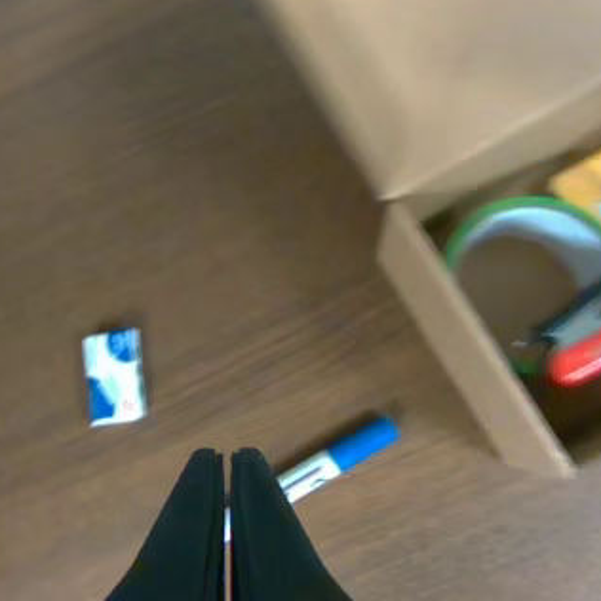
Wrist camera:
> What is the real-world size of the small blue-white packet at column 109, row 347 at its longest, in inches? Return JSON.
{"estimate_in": 2.1}
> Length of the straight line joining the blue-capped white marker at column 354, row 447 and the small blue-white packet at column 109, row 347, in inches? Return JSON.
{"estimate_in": 6.1}
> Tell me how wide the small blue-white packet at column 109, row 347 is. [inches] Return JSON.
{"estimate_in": 1.3}
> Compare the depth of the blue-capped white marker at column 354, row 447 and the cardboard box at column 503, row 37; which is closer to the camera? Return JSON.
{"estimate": "cardboard box"}
